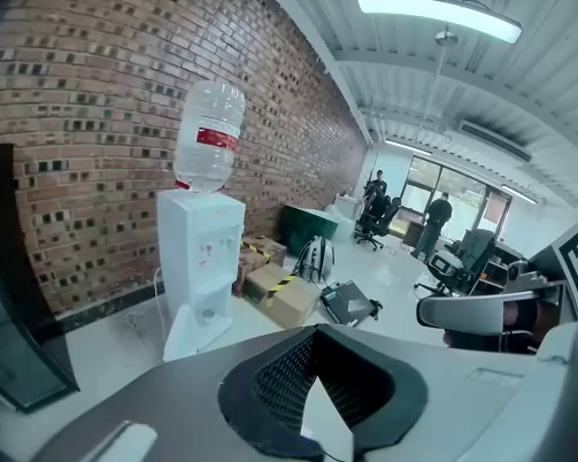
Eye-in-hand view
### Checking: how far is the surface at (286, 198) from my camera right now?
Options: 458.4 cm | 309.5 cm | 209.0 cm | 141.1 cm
209.0 cm

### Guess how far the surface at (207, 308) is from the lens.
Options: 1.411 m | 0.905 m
0.905 m

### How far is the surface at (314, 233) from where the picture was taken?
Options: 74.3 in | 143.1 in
74.3 in

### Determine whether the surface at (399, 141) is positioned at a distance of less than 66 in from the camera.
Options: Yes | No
No

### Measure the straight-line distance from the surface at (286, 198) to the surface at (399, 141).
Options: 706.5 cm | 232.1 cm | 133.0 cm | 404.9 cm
404.9 cm

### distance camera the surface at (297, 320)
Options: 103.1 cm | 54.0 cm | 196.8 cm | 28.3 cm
103.1 cm

